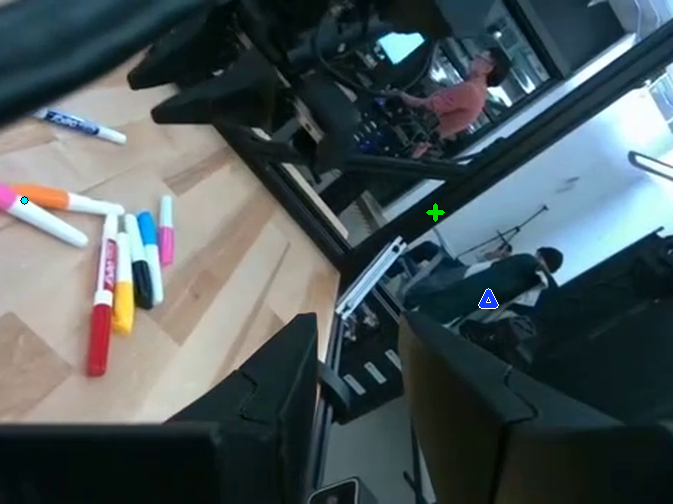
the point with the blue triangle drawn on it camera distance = 247.8 centimeters
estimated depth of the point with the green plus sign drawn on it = 65.5 centimeters
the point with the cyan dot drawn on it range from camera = 27.2 centimeters
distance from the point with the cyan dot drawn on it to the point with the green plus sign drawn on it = 50.9 centimeters
